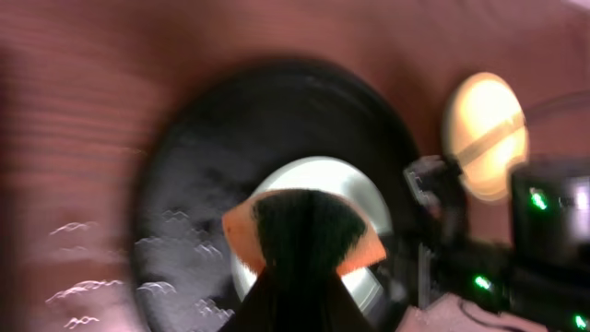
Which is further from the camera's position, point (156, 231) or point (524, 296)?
point (156, 231)

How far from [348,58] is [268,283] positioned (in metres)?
0.347

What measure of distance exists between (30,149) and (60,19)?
107 millimetres

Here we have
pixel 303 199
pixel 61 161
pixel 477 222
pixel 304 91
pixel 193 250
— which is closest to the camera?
pixel 303 199

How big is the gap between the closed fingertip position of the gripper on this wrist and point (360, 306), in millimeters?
314

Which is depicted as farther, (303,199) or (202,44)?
(202,44)

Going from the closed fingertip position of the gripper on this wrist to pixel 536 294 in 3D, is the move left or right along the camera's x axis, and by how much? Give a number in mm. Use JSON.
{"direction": "right", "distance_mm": 171}

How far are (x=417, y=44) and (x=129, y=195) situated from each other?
412 millimetres

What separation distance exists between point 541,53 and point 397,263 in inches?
23.44

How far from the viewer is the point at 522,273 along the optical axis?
0.716ft

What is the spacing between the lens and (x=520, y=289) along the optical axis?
218mm

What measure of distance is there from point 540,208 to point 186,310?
0.963 ft

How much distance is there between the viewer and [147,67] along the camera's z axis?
26.8 cm

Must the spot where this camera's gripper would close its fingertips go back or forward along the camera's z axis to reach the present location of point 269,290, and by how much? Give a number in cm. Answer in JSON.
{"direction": "back", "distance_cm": 2.5}

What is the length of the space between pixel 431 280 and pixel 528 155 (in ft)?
1.462

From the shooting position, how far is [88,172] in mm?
248

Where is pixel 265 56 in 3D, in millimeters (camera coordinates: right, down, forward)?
(-34, -118, 321)

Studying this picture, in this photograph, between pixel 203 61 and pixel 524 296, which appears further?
pixel 203 61

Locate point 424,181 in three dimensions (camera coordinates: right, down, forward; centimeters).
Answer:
(11.9, 1.4, 27.9)

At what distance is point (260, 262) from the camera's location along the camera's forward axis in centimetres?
8.5

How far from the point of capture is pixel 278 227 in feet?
0.288

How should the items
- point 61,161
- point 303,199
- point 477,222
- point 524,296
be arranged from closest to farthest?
1. point 303,199
2. point 524,296
3. point 61,161
4. point 477,222

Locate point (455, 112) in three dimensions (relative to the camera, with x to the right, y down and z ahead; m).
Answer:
(0.241, -0.083, 0.454)

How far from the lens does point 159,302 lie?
26.4cm

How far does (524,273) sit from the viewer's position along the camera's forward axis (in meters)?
0.217

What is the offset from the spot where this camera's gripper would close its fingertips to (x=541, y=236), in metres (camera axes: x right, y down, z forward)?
(0.163, 0.013, 0.102)

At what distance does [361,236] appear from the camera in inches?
3.65
